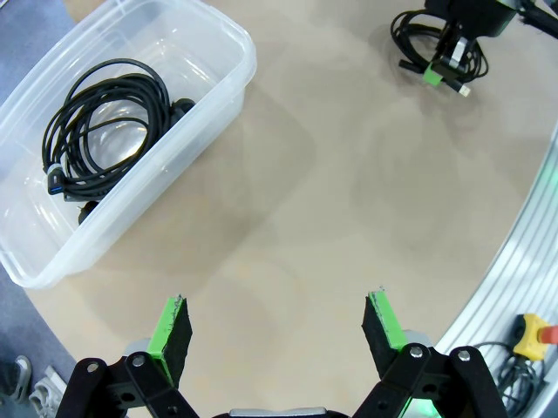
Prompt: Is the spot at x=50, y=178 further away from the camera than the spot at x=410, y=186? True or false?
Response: false

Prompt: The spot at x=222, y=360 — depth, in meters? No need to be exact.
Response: 0.33 m

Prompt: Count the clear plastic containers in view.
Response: There is one clear plastic container.

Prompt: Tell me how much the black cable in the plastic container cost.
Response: The photo can't show its price.

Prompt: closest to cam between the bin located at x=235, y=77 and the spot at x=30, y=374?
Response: the bin located at x=235, y=77

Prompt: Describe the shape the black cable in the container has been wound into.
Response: A roughly circular coil.

